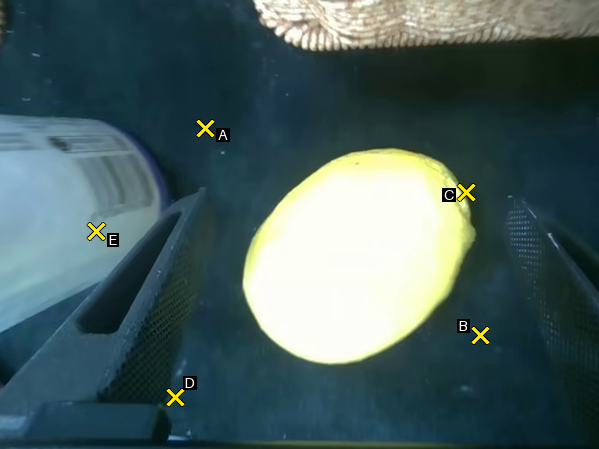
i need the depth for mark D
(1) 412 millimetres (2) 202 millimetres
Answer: 2
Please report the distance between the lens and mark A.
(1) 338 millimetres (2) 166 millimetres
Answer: 2
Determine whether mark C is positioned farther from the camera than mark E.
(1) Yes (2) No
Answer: 1
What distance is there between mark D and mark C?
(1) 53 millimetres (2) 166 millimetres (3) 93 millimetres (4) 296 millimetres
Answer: 2
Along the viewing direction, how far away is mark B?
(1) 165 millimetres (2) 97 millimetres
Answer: 1
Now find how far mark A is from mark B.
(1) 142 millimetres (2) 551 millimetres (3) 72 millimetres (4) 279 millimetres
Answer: 1
